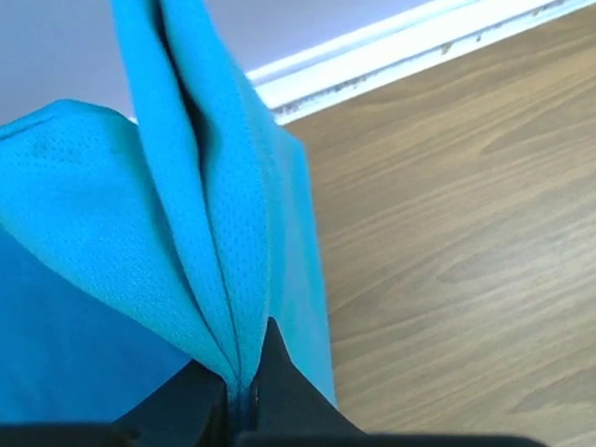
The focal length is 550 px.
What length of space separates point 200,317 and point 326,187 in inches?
11.19

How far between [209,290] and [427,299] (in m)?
0.283

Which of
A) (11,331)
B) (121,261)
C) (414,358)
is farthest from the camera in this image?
(414,358)

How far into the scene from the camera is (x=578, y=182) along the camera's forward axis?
379 mm

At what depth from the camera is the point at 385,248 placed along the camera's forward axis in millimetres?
372

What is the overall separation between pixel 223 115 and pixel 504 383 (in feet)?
1.019

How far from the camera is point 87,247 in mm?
103

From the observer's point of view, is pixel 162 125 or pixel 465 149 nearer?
pixel 162 125

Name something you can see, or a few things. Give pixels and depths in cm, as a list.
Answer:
- teal-blue t-shirt (186, 217): 10.3 cm
- white baseboard (477, 14): 41.4 cm

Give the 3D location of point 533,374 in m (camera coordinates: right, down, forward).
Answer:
(0.152, 0.097, 0.353)

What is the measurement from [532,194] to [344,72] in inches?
6.13

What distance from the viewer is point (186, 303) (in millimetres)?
103

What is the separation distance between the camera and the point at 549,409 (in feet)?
1.141

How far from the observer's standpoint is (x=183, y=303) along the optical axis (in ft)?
0.337

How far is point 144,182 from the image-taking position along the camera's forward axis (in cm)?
10.7

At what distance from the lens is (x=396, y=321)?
0.361 meters

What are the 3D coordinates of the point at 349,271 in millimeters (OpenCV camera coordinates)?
(34, 32, 369)
